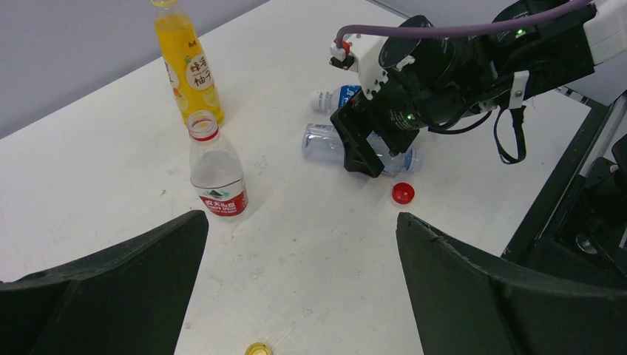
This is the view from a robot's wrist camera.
Relative to where the hand is now, is the red-white label seen at (225, 199) left or right?

left

Say how far the tool tip is from the yellow-orange juice bottle seen at (197, 97). Measure in m. Just the number.

0.395

how far forward along the gripper's axis is the plain bluish bottle seen at (323, 147) relative to the finger tips
Measure in m. Just the number.

0.289

Determine if the end effector, advanced 0.2 m along its pointing direction, would still be short of the red-white label seen at (225, 199).

no

What's the horizontal offset of the plain bluish bottle seen at (323, 147) from the tool tip in this view in m? Just the number. Use signs: + is right.

0.021

